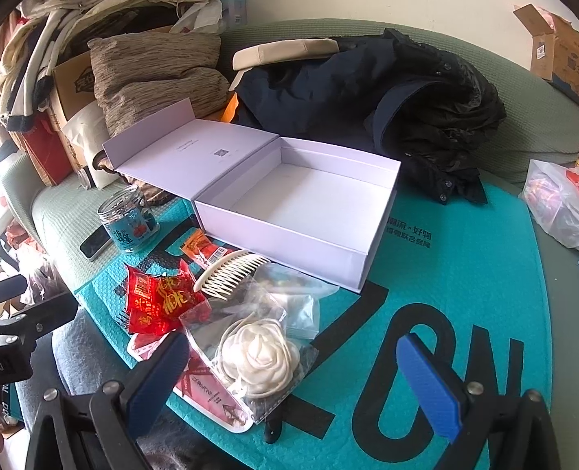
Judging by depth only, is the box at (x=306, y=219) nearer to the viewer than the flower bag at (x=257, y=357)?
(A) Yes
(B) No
(B)
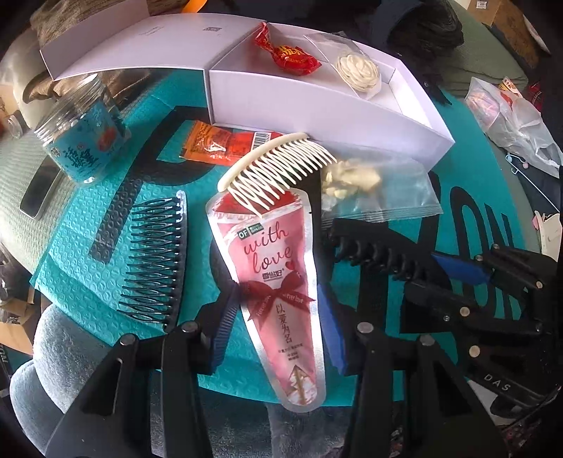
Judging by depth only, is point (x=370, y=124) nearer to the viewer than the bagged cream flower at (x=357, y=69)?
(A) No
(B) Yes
(B)
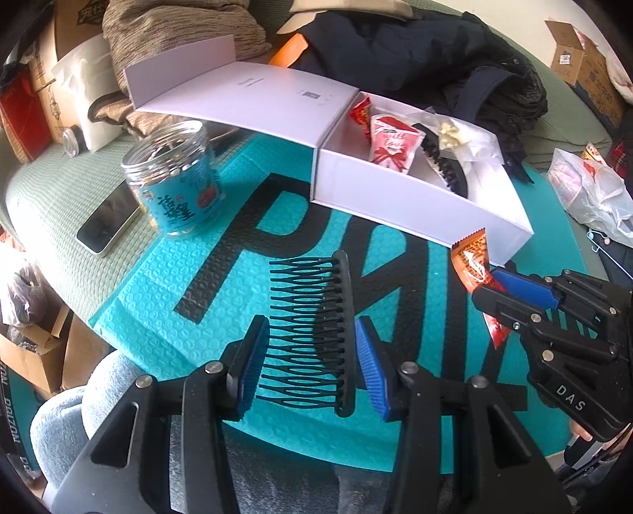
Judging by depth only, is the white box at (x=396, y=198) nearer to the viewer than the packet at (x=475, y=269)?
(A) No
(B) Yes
(A)
